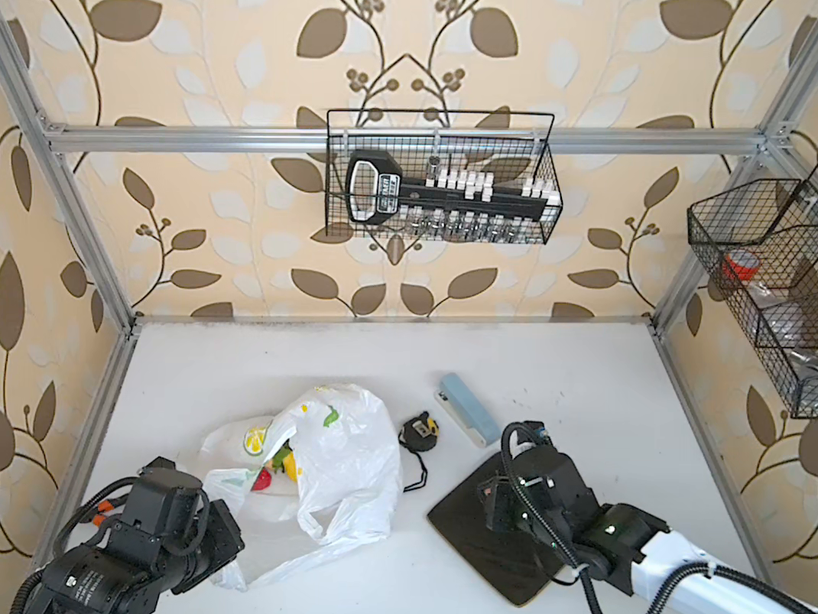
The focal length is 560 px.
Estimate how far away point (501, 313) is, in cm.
125.0
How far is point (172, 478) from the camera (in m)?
0.537
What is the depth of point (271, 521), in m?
0.950
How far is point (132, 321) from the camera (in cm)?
126.1
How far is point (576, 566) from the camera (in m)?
0.580
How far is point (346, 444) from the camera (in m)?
0.876
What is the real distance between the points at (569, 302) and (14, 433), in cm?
109.6
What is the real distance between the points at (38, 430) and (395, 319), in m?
0.731
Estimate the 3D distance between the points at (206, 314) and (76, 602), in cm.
86.3
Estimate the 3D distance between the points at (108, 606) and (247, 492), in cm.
29.0
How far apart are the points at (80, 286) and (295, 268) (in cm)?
42.8
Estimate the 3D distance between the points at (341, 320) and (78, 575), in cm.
85.4
